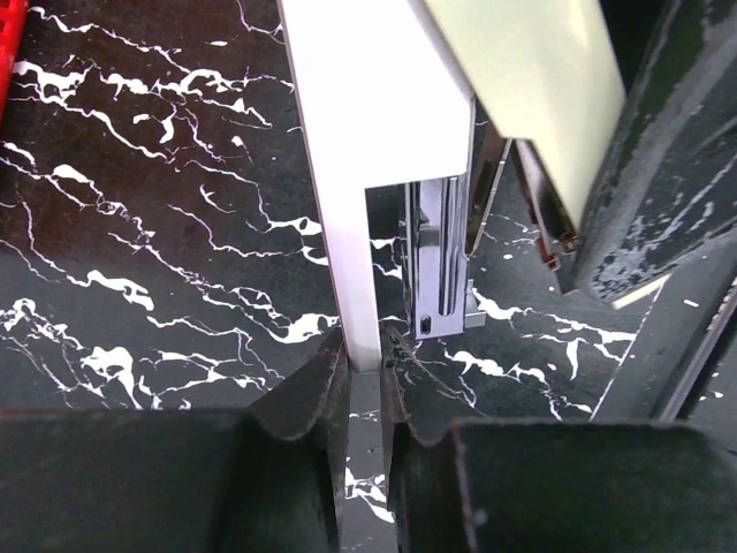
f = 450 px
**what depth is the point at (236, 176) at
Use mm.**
approx. 277mm

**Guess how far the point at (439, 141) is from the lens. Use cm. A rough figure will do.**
approx. 9cm

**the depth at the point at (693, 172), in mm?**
approx. 73mm

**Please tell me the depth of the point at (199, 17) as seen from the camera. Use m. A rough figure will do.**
approx. 0.27m

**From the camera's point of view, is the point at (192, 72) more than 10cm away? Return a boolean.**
true

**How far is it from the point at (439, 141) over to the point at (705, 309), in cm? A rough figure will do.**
approx. 24cm

